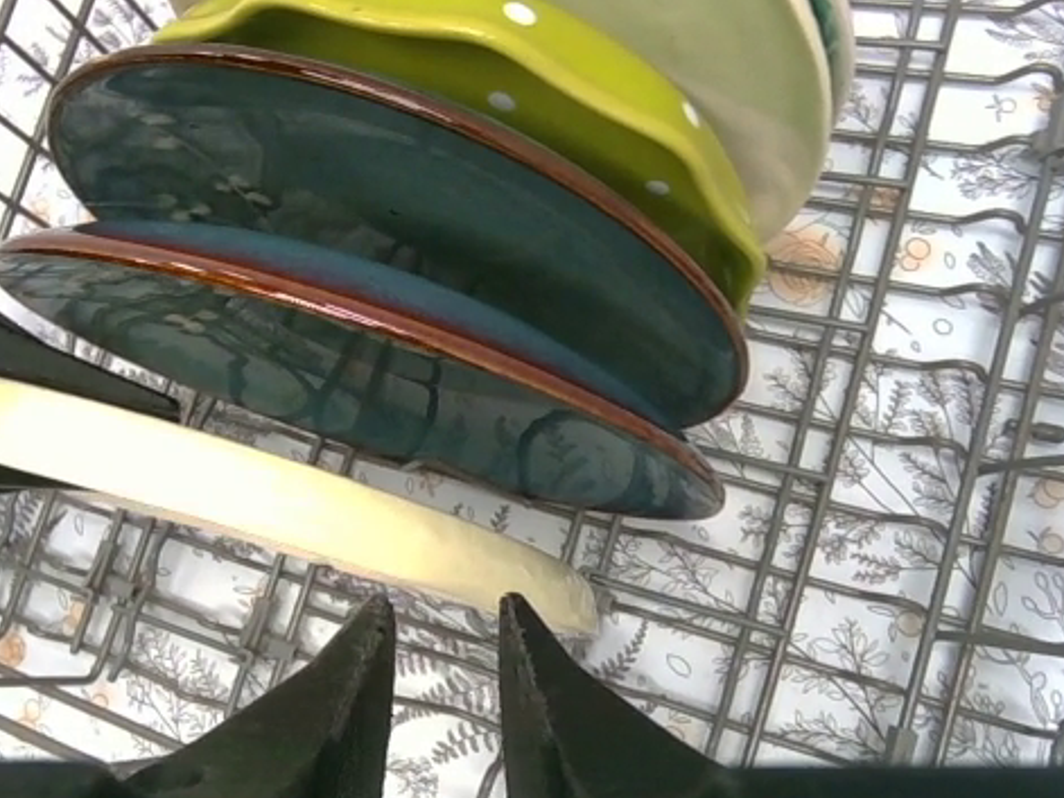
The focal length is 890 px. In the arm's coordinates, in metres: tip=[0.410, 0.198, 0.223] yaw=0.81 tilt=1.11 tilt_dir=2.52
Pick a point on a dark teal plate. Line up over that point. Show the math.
Dark teal plate: at (595, 263)
Spot straight below the gripper: (593, 658)
Gap right in the picture ≈ 0.023 m
Gap up in the picture ≈ 0.080 m
Picture right, in the arm's axes = (cos(yaw), sin(yaw)) = (cos(0.81), sin(0.81)) = (0.689, 0.724)
Picture up, in the arm's axes = (-sin(yaw), cos(yaw)) = (-0.724, 0.689)
Move = gap right × picture right + gap up × picture up = 0.023 × (0.689, 0.724) + 0.080 × (-0.724, 0.689) = (-0.042, 0.072) m
Goal = tip + move = (0.410, 0.198) + (-0.042, 0.072) = (0.368, 0.270) m
Distance to move = √((-0.042)² + 0.072²) = 0.083 m
Lined up to begin with (within 0.02 m)? 0.083 ≥ 0.02, so no
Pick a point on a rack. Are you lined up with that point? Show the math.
Rack: at (931, 573)
Spot straight below the gripper: (593, 658)
Gap right in the picture ≈ 0.122 m
Gap up in the picture ≈ 0.029 m
Picture right, in the arm's axes = (cos(yaw), sin(yaw)) = (cos(0.81), sin(0.81)) = (0.689, 0.724)
Picture up, in the arm's axes = (-sin(yaw), cos(yaw)) = (-0.724, 0.689)
Move = gap right × picture right + gap up × picture up = 0.122 × (0.689, 0.724) + 0.029 × (-0.724, 0.689) = (0.063, 0.108) m
Goal = tip + move = (0.410, 0.198) + (0.063, 0.108) = (0.473, 0.306) m
Distance to move = √(0.063² + 0.108²) = 0.125 m
Lined up (within 0.02 m)? 0.125 ≥ 0.02, so no
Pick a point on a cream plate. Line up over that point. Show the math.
Cream plate: at (193, 478)
Spot straight below the gripper: (593, 658)
Gap right in the picture ≈ -0.044 m
Gap up in the picture ≈ 0.024 m
Picture right, in the arm's axes = (cos(yaw), sin(yaw)) = (cos(0.81), sin(0.81)) = (0.689, 0.724)
Picture up, in the arm's axes = (-sin(yaw), cos(yaw)) = (-0.724, 0.689)
Move = gap right × picture right + gap up × picture up = -0.044 × (0.689, 0.724) + 0.024 × (-0.724, 0.689) = (-0.048, -0.015) m
Goal = tip + move = (0.410, 0.198) + (-0.048, -0.015) = (0.362, 0.183) m
Distance to move = √((-0.048)² + (-0.015)²) = 0.050 m
Lined up to begin with (within 0.02 m)? 0.050 ≥ 0.02, so no
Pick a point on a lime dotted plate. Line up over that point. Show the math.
Lime dotted plate: at (439, 30)
Spot straight below the gripper: (593, 658)
Gap right in the picture ≈ -0.005 m
Gap up in the picture ≈ 0.124 m
Picture right, in the arm's axes = (cos(yaw), sin(yaw)) = (cos(0.81), sin(0.81)) = (0.689, 0.724)
Picture up, in the arm's axes = (-sin(yaw), cos(yaw)) = (-0.724, 0.689)
Move = gap right × picture right + gap up × picture up = -0.005 × (0.689, 0.724) + 0.124 × (-0.724, 0.689) = (-0.093, 0.082) m
Goal = tip + move = (0.410, 0.198) + (-0.093, 0.082) = (0.317, 0.280) m
Distance to move = √((-0.093)² + 0.082²) = 0.124 m
Lined up to begin with (within 0.02 m)? 0.124 ≥ 0.02, so no
